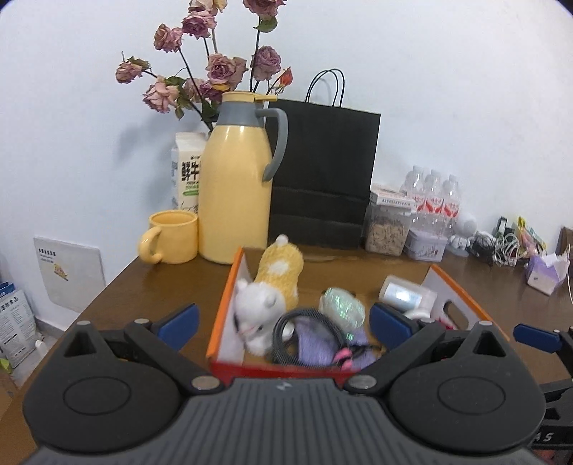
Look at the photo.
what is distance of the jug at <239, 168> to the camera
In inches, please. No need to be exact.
It's about 17 inches away.
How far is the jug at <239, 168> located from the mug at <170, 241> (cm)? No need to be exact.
My estimate is 18 centimetres.
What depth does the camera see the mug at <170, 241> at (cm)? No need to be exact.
I'd say 44 centimetres.
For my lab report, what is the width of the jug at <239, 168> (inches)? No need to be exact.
About 5 inches.
